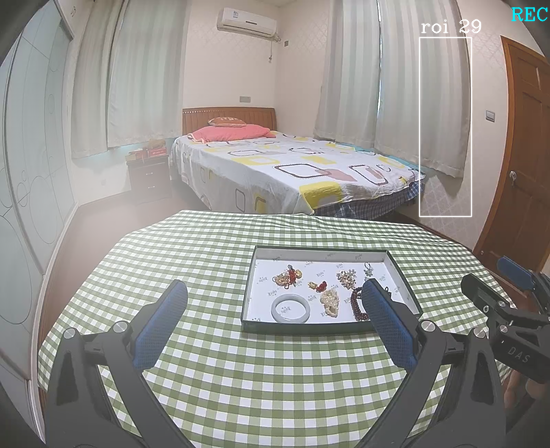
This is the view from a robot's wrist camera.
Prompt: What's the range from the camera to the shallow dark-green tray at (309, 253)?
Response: 1.6 ft

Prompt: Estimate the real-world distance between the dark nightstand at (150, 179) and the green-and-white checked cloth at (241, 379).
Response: 7.0 ft

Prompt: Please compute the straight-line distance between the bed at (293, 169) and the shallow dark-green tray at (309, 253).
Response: 1.9 ft

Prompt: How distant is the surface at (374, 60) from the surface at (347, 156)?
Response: 3.5 ft

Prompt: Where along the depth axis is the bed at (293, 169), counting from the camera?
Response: 3.2 ft

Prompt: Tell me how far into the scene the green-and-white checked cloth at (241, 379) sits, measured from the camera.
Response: 0.8 ft

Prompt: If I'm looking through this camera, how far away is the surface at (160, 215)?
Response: 5.7 ft

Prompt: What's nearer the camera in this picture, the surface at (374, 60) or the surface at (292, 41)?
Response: the surface at (374, 60)

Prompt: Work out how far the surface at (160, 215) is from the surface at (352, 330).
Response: 6.2 ft

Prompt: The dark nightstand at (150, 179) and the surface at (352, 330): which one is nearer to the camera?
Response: the surface at (352, 330)

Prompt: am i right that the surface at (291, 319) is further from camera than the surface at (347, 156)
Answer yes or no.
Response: no

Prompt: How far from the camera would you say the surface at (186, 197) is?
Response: 6.9 ft

